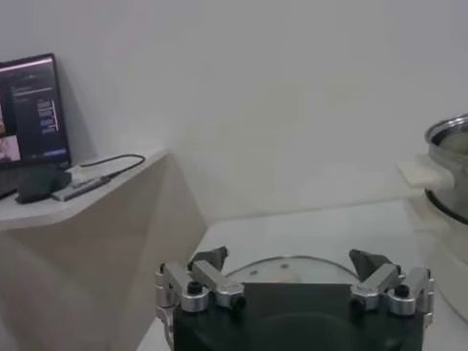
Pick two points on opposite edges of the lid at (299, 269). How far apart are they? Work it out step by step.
True span ~ 19.6 cm
Edge pixels: (240, 268), (350, 270)
Span in pixels = sqrt((350 - 240)**2 + (270 - 268)**2) = 110 px
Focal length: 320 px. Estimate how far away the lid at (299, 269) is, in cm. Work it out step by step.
Distance = focal length * true span / span in pixels = 320 * 19.6 / 110 = 57.0 cm
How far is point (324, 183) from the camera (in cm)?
74.3
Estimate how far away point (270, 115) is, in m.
0.714
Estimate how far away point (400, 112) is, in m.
0.681
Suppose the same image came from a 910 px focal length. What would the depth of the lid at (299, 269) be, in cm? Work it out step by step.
Distance = focal length * true span / span in pixels = 910 * 19.6 / 110 = 162.1 cm
